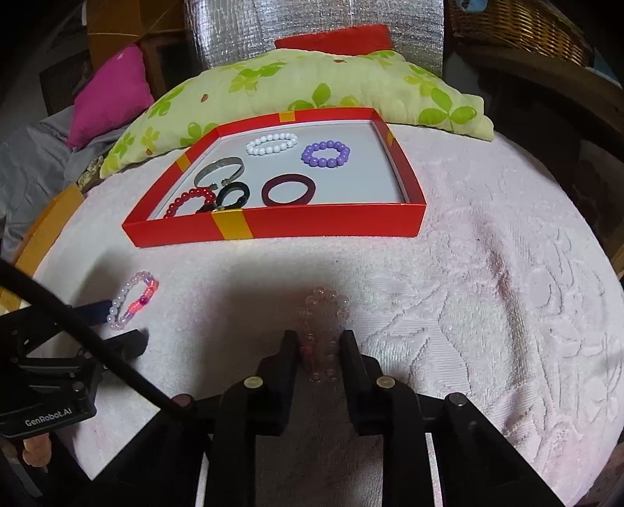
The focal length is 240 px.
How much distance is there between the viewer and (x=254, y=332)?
0.13 metres

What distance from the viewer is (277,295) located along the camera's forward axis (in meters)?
0.15

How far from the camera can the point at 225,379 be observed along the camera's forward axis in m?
0.12

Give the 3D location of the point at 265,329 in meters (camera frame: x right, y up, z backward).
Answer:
(-0.029, -0.031, -0.133)

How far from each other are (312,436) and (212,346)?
0.08m

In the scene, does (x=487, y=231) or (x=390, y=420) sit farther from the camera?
(x=487, y=231)

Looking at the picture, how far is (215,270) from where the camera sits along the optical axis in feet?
0.54

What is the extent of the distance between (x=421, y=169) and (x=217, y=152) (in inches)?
10.90

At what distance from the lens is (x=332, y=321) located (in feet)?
0.43

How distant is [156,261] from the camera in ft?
0.59

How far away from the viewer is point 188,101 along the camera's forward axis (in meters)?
0.33

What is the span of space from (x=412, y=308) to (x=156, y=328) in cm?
16.9

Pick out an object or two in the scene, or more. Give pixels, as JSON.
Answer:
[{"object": "clear pink bracelet", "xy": [326, 332]}]

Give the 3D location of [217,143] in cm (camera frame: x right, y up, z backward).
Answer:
(-16.1, 21.5, -32.5)

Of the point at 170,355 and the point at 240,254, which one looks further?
the point at 240,254

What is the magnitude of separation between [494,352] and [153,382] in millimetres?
211

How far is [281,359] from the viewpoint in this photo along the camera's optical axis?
0.313 feet

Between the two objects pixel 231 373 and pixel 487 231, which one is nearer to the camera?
pixel 231 373
